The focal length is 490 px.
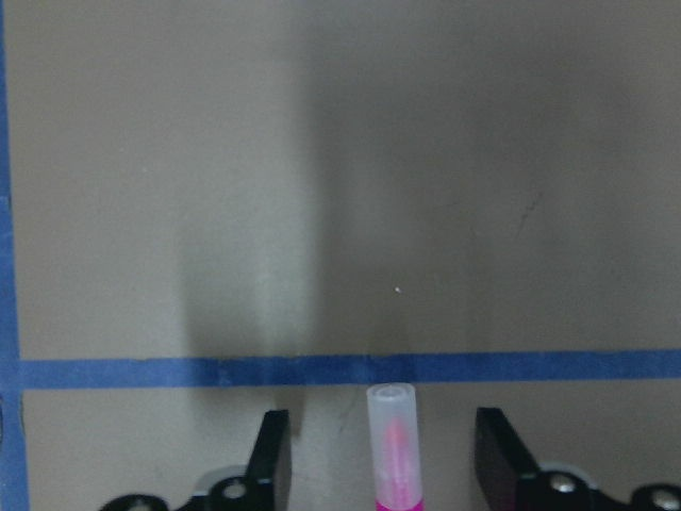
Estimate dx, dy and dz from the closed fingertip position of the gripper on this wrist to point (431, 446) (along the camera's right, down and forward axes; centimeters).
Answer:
(1.7, 0.7, 0.7)

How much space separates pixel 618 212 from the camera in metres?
0.163

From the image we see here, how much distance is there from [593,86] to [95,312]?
179 millimetres

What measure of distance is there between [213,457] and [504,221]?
126mm

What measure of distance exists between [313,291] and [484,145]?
7.4cm

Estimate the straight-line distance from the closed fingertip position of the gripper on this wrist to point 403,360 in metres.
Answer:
0.025

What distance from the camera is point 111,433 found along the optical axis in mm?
167

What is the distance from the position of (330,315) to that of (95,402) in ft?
0.278

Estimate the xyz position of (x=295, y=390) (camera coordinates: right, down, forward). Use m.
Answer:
(-0.016, 0.045, 0.166)

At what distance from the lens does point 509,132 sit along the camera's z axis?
0.527 ft

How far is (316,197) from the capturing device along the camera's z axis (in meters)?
0.162

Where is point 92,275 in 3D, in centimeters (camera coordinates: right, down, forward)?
(-8.3, 0.6, 16.3)

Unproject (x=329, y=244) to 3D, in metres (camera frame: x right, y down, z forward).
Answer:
(-0.005, -0.004, 0.163)

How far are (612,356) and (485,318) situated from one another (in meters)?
0.045

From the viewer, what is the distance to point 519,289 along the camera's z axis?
164 mm

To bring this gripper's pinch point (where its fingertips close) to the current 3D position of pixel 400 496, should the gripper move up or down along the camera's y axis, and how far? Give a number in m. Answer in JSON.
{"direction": "down", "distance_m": 0.021}

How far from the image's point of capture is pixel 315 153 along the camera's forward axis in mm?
161

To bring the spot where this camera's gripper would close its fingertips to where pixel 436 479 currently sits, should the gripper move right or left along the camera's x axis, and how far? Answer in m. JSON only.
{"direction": "right", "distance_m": 0.019}

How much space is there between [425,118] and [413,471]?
0.380ft

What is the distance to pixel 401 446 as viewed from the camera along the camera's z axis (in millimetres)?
163

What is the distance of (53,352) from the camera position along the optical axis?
16.5 centimetres

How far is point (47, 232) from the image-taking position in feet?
0.532
